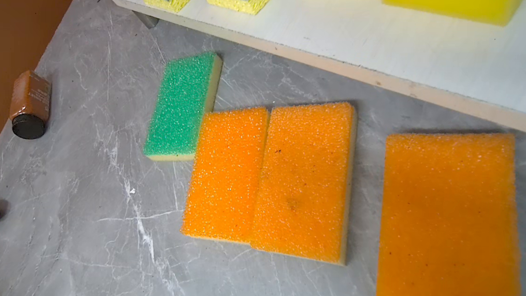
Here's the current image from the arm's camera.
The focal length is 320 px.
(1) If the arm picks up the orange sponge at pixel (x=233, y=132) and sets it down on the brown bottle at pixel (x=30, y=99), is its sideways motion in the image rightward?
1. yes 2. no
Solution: 2. no
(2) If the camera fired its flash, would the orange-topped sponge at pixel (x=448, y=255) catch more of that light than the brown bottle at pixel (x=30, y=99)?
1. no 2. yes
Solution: 2. yes
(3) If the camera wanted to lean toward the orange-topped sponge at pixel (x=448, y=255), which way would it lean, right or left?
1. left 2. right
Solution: 2. right
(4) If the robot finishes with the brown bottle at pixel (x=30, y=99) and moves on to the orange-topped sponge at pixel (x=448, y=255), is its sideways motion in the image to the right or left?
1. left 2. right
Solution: 2. right
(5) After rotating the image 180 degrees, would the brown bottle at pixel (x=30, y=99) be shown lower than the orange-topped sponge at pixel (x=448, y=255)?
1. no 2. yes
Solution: 2. yes
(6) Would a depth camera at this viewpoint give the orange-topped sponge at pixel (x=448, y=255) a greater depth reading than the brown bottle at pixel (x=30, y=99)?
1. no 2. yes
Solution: 1. no
